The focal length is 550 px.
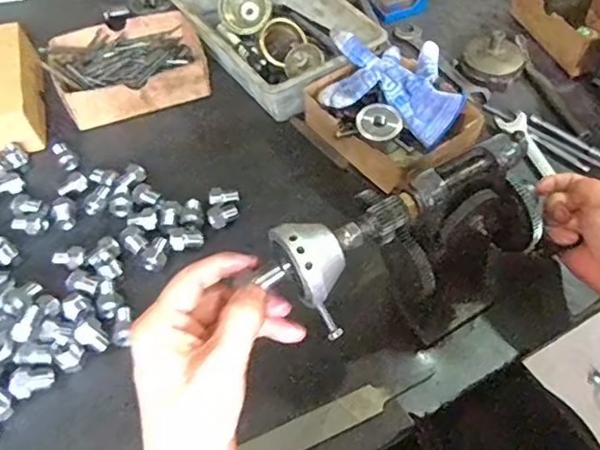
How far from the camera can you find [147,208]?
0.56 meters

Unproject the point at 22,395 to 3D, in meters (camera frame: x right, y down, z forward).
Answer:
(-0.219, 0.135, 0.455)

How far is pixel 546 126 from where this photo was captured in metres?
0.63

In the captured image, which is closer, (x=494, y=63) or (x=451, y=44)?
(x=494, y=63)

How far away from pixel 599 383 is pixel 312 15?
901 mm

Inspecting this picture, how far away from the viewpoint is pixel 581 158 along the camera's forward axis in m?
0.60

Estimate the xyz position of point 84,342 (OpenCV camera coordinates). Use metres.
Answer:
(-0.180, 0.097, 0.477)

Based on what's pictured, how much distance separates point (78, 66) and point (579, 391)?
106.8cm

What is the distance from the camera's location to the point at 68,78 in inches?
25.48

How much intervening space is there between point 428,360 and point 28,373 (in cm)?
32.9

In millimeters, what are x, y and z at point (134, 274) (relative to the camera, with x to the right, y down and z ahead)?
(-157, 47, 536)

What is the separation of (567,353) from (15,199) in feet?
3.35

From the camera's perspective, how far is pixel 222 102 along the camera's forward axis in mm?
703

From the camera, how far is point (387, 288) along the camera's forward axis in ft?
1.61

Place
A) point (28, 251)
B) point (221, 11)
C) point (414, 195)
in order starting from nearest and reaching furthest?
point (414, 195) < point (28, 251) < point (221, 11)

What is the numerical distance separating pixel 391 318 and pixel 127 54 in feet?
1.53

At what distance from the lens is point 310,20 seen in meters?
0.73

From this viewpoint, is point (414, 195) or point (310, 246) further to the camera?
point (414, 195)

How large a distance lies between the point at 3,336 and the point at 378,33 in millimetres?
494

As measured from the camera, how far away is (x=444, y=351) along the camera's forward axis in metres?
0.47

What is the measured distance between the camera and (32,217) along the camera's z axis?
571 mm

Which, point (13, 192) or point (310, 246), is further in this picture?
point (13, 192)

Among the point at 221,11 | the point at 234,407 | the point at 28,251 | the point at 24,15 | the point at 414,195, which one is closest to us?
the point at 234,407
